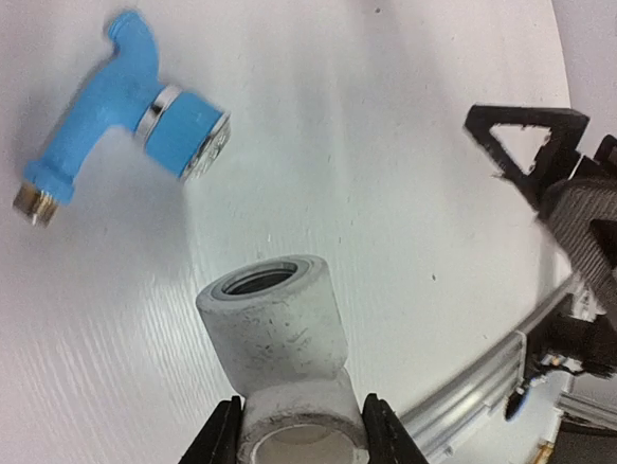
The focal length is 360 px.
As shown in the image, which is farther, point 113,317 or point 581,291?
point 581,291

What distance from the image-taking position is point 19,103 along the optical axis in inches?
5.02

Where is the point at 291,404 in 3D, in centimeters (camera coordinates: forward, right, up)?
(7.7, -0.4, -4.0)

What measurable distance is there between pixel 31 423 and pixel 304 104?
0.818 ft

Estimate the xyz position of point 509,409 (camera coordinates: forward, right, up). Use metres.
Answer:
(0.425, 0.292, -0.257)

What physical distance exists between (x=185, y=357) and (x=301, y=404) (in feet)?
0.44

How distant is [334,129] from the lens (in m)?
0.23

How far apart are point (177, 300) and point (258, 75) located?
0.440 feet

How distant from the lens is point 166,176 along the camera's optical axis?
0.569 feet

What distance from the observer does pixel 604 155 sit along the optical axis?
6.02 inches

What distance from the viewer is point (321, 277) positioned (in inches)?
3.50

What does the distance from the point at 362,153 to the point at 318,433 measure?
19.3 centimetres

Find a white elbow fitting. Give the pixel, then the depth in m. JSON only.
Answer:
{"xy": [282, 354], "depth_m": 0.083}

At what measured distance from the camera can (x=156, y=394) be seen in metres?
0.18

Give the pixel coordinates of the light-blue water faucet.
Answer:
(109, 116)

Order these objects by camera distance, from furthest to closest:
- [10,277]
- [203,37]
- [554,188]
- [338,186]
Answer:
1. [338,186]
2. [203,37]
3. [10,277]
4. [554,188]

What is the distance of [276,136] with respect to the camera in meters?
0.20

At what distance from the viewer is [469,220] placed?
318mm

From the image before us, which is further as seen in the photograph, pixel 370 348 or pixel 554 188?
pixel 370 348
